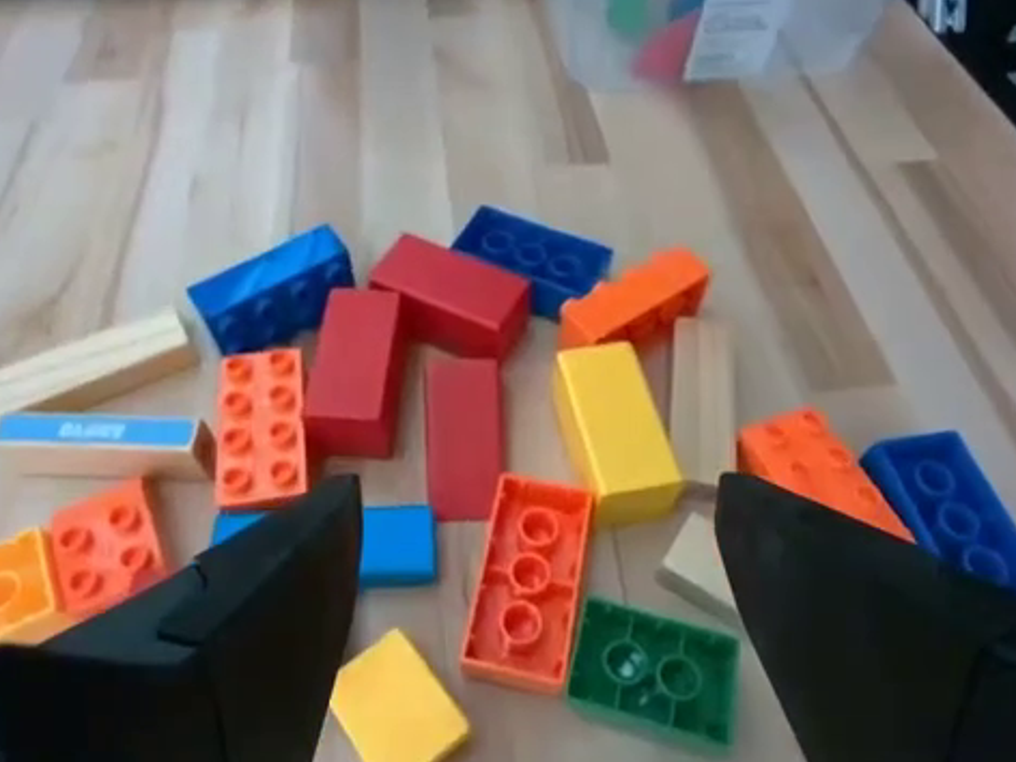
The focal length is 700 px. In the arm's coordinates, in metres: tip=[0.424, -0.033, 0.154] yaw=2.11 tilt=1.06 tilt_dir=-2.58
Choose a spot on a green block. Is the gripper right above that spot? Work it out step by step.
Green block: at (651, 681)
Where the gripper would land: (522, 739)
Gap right in the picture: about 0.039 m
Gap up in the picture: about 0.012 m
Picture right, in the arm's axes = (cos(yaw), sin(yaw)) = (cos(2.11), sin(2.11)) = (-0.513, 0.858)
Picture up, in the arm's axes = (-sin(yaw), cos(yaw)) = (-0.858, -0.513)
Move = gap right * picture right + gap up * picture up = 0.039 * (-0.513, 0.858) + 0.012 * (-0.858, -0.513) = (-0.030, 0.027) m
Target = tip + move = (0.424, -0.033) + (-0.030, 0.027) = (0.394, -0.006) m
Distance to move = sqrt((-0.030)^2 + 0.027^2) = 0.040 m
Lined up (within 0.02 m)? 0.040 >= 0.02, so no
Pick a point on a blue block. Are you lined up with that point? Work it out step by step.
Blue block: at (924, 470)
Where the gripper would land: (522, 739)
Gap right in the picture: about 0.145 m
Gap up in the picture: about 0.081 m
Picture right, in the arm's axes = (cos(yaw), sin(yaw)) = (cos(2.11), sin(2.11)) = (-0.513, 0.858)
Picture up, in the arm's axes = (-sin(yaw), cos(yaw)) = (-0.858, -0.513)
Move = gap right * picture right + gap up * picture up = 0.145 * (-0.513, 0.858) + 0.081 * (-0.858, -0.513) = (-0.144, 0.083) m
Target = tip + move = (0.424, -0.033) + (-0.144, 0.083) = (0.280, 0.050) m
Distance to move = sqrt((-0.144)^2 + 0.083^2) = 0.166 m
Lined up (within 0.02 m)? 0.166 >= 0.02, so no
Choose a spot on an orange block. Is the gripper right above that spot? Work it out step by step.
Orange block: at (631, 306)
Where the gripper would land: (522, 739)
Gap right in the picture: about 0.048 m
Gap up in the picture: about 0.145 m
Picture right, in the arm's axes = (cos(yaw), sin(yaw)) = (cos(2.11), sin(2.11)) = (-0.513, 0.858)
Picture up, in the arm's axes = (-sin(yaw), cos(yaw)) = (-0.858, -0.513)
Move = gap right * picture right + gap up * picture up = 0.048 * (-0.513, 0.858) + 0.145 * (-0.858, -0.513) = (-0.149, -0.033) m
Target = tip + move = (0.424, -0.033) + (-0.149, -0.033) = (0.275, -0.066) m
Distance to move = sqrt((-0.149)^2 + (-0.033)^2) = 0.153 m
Lined up (within 0.02 m)? 0.153 >= 0.02, so no
